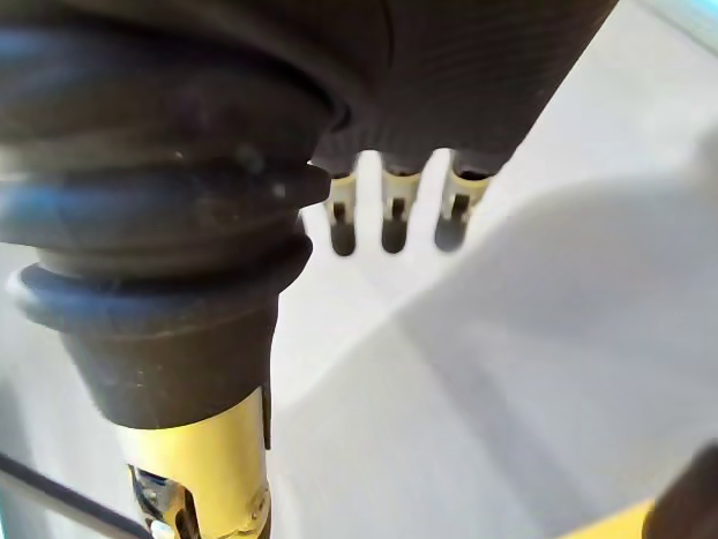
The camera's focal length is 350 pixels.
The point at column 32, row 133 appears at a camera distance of 5 centimeters.
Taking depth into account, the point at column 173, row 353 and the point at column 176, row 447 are 3 centimeters apart.
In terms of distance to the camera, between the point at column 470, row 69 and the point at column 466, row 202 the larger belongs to the point at column 466, row 202.
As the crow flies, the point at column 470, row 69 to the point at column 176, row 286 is 7 centimeters.
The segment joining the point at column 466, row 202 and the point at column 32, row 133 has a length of 13 centimeters.
